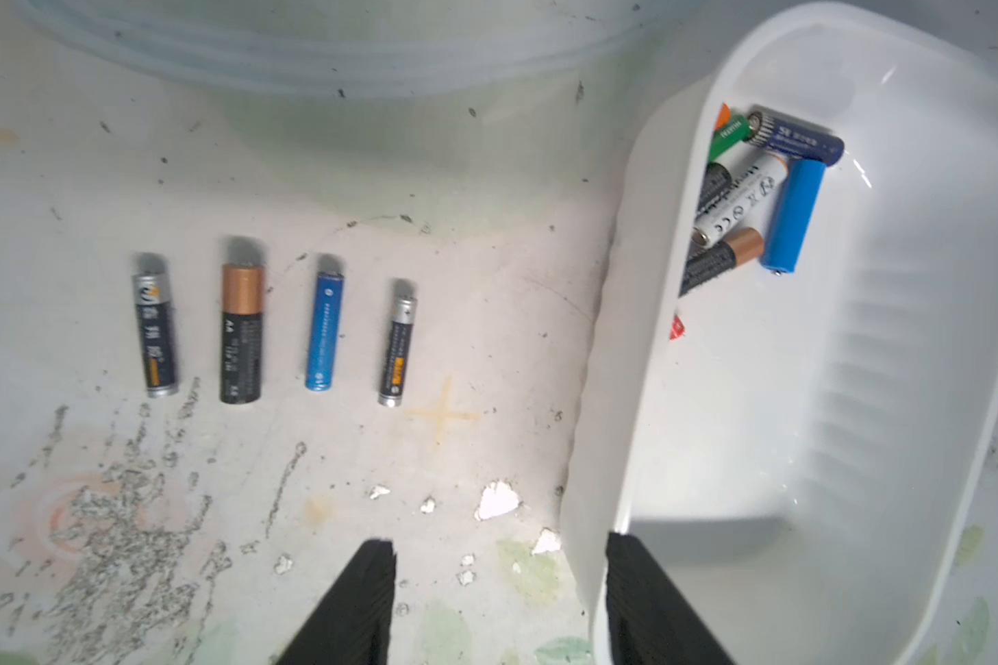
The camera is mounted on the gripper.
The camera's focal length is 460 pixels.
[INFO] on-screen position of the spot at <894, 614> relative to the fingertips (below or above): below
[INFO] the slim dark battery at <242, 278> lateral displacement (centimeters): left by 9.3
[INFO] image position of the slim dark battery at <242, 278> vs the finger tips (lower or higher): higher
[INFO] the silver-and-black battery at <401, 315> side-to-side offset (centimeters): left by 4.0
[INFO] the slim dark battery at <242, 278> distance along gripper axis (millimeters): 85
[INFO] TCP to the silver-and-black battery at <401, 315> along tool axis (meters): 0.095
